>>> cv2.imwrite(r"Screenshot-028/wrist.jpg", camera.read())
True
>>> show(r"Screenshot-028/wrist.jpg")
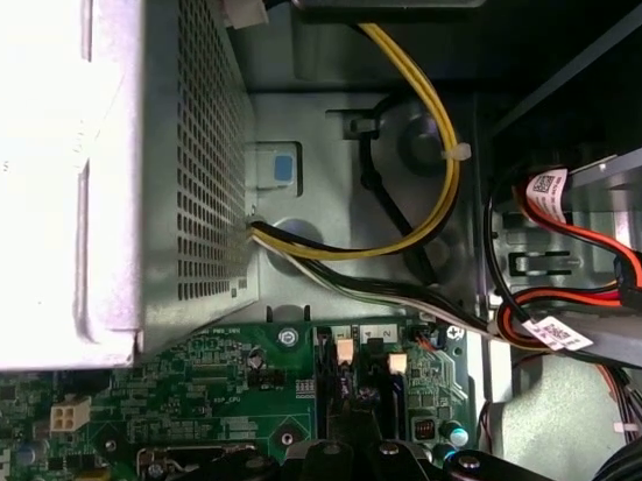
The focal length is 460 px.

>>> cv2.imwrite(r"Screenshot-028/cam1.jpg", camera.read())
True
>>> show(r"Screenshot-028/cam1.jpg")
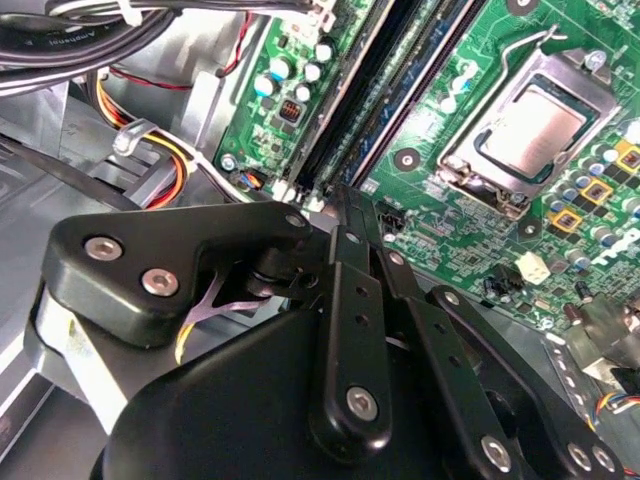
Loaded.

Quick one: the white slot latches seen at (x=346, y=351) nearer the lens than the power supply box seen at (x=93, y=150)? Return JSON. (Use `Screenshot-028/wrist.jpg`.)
{"result": false}
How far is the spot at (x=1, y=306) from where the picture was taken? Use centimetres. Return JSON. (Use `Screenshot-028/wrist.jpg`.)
{"result_cm": 6.2}
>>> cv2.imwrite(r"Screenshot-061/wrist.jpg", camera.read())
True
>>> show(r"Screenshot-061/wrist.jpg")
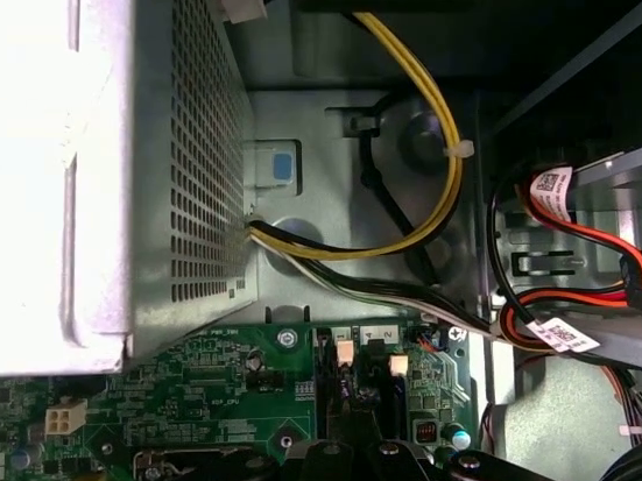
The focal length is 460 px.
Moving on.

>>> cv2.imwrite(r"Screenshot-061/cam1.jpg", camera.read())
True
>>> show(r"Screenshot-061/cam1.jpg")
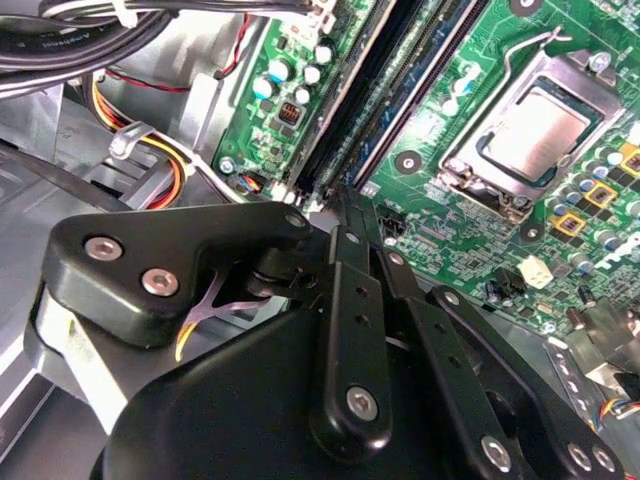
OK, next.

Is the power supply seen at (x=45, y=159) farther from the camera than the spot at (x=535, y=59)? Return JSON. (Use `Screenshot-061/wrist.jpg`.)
{"result": false}
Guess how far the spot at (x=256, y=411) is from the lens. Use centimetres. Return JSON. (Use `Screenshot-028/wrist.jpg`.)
{"result_cm": 20.0}
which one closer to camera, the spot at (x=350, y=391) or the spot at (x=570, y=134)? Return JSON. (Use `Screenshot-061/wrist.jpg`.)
{"result": "spot at (x=570, y=134)"}
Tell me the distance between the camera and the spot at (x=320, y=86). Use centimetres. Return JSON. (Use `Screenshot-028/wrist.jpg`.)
{"result_cm": 21.7}
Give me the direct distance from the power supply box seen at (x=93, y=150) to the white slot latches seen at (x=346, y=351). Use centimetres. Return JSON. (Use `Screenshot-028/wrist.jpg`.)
{"result_cm": 15.1}
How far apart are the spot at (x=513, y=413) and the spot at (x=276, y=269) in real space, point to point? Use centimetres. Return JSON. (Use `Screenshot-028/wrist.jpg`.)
{"result_cm": 13.1}
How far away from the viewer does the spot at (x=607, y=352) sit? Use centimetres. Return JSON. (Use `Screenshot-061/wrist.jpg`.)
{"result_cm": 12.5}
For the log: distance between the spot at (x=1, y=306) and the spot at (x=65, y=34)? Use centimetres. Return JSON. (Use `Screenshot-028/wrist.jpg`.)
{"result_cm": 3.9}
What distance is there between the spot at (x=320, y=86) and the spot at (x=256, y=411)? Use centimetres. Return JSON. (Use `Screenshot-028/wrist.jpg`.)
{"result_cm": 15.0}
